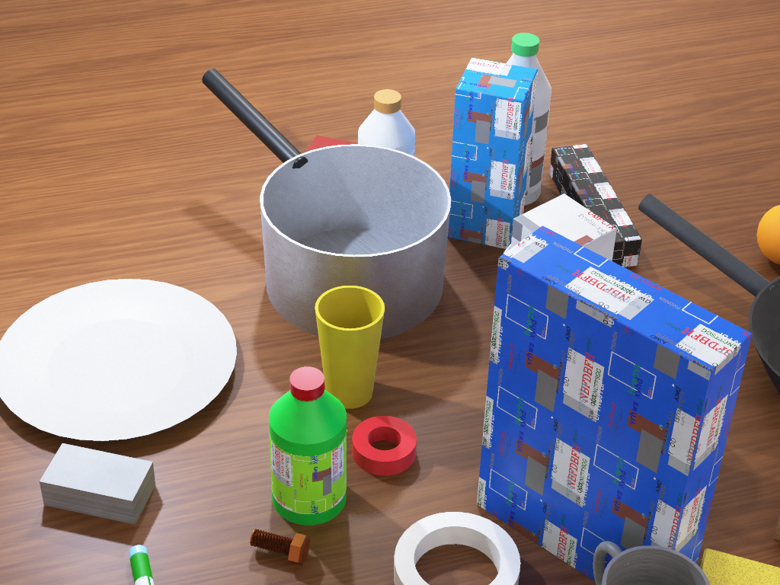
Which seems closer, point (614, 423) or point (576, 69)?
point (614, 423)

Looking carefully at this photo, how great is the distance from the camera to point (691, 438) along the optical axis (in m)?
1.119

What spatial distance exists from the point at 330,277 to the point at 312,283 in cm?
2.5

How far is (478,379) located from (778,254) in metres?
0.383

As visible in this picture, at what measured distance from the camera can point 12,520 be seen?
1.329 metres

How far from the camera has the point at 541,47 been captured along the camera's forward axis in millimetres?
2005

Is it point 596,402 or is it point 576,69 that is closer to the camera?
point 596,402

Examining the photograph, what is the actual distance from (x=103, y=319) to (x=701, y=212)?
27.61 inches

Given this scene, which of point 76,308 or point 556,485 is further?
point 76,308

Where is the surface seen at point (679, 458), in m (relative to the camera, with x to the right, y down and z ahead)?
(0.225, 0.130, 1.139)

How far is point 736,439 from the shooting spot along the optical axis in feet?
4.694

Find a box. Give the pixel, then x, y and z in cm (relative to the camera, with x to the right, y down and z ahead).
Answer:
(596, 196), at (23.6, -11.0, 167.3)

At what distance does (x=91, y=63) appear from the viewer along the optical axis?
1946mm

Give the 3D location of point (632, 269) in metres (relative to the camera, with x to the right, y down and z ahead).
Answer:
(0.271, -0.026, 1.633)

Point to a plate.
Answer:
(115, 359)

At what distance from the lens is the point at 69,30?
79.26 inches

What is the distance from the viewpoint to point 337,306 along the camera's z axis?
1.430 m

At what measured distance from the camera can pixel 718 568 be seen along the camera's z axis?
125.3cm

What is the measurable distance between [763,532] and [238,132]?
83.4 cm
